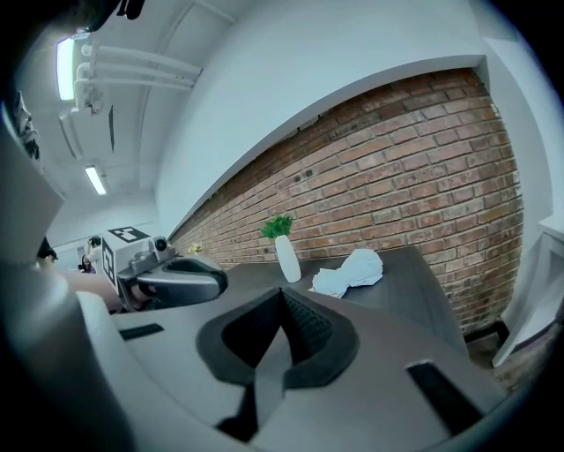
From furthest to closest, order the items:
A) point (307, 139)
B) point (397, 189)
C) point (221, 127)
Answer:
point (221, 127)
point (307, 139)
point (397, 189)

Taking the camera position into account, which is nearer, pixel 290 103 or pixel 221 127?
pixel 290 103

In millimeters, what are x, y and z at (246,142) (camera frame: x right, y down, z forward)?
(-199, -443, 658)

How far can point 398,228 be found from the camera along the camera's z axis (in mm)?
459

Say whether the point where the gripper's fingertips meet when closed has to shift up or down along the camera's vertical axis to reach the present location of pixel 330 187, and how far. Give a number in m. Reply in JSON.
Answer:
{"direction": "up", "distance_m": 0.219}

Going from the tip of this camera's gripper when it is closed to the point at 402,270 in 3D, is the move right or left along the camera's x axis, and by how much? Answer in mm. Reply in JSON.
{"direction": "right", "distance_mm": 394}

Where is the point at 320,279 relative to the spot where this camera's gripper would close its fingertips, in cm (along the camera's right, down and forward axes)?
(12.1, 11.7, 26.8)

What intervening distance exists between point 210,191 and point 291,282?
971 millimetres

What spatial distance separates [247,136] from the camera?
64.5 cm

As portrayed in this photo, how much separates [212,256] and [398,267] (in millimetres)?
1708

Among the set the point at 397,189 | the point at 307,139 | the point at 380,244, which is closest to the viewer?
the point at 397,189

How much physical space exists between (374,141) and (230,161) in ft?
2.569

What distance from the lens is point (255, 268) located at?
35.17 inches

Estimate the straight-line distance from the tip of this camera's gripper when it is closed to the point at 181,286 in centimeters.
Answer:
9.4

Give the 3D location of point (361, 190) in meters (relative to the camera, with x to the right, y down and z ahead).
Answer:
(0.345, -0.142, 0.522)

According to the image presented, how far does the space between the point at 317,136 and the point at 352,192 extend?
1.046ft

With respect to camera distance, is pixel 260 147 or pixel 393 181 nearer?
pixel 393 181

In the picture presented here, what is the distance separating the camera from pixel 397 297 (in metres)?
0.251

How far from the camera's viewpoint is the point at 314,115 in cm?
49.9

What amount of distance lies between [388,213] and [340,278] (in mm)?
361

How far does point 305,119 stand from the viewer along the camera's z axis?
20.54 inches

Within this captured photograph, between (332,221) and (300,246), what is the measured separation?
24.6 cm

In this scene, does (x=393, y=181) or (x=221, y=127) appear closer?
(x=393, y=181)

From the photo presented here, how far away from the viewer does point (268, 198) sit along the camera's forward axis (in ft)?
2.698

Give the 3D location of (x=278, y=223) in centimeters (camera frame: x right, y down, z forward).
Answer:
(-1.7, 0.4, 53.4)

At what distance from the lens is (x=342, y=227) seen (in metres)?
0.603

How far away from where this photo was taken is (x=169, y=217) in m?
2.037
